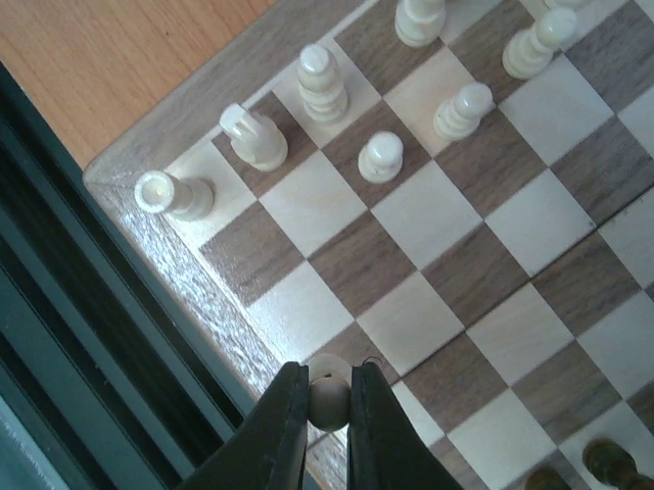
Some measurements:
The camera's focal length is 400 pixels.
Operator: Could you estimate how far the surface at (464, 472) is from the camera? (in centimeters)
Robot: Roughly 15.4 cm.
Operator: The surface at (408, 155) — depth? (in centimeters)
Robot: I'd say 15.1 cm.
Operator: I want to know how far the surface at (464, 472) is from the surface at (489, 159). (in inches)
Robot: They're about 4.8 in apart.
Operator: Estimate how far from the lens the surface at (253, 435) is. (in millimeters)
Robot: About 61 mm.
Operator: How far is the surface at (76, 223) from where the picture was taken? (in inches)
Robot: That's 8.2 in.
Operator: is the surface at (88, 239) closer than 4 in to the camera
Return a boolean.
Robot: False
